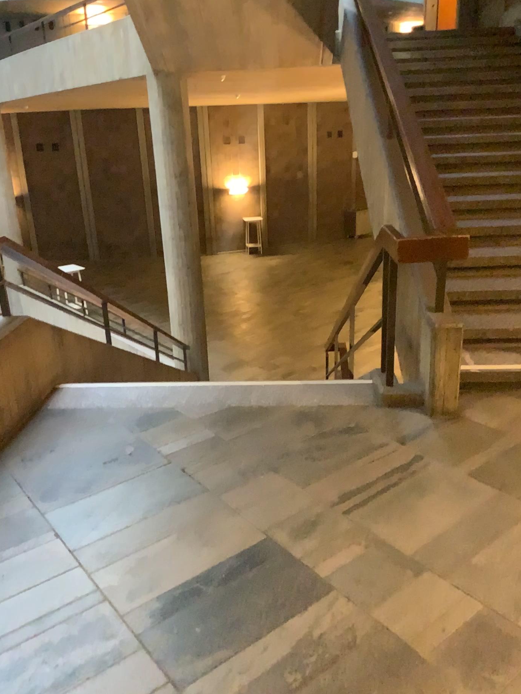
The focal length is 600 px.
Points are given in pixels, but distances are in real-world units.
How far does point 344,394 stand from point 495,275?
144 centimetres

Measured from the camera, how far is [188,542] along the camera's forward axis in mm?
2255

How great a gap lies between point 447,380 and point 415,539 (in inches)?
43.0

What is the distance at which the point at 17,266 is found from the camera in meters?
3.52

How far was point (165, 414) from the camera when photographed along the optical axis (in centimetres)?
328

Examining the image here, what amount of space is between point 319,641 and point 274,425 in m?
1.40

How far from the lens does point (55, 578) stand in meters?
2.09

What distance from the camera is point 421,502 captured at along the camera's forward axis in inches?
96.2

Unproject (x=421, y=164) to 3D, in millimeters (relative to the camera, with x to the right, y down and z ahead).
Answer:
(925, -1048, 3449)

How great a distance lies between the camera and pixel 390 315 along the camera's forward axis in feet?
10.5

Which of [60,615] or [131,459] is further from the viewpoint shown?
[131,459]

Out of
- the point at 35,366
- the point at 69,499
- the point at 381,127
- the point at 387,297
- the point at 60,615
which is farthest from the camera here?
the point at 381,127

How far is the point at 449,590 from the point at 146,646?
979 millimetres

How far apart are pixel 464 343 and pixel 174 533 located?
7.33 ft

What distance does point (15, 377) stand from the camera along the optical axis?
10.3 ft

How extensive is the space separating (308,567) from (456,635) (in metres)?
0.52

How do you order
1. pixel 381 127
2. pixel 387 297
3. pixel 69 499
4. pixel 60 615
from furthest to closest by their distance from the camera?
pixel 381 127 > pixel 387 297 > pixel 69 499 > pixel 60 615

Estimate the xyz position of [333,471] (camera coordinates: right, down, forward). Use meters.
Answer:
(0.32, 0.55, 2.69)

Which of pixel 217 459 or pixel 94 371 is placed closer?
pixel 217 459

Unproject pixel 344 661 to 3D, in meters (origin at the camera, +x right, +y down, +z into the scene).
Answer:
(0.24, 0.90, 1.74)

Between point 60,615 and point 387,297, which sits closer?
point 60,615

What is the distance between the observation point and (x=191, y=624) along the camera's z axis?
6.17 ft

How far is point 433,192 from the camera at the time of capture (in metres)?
3.23
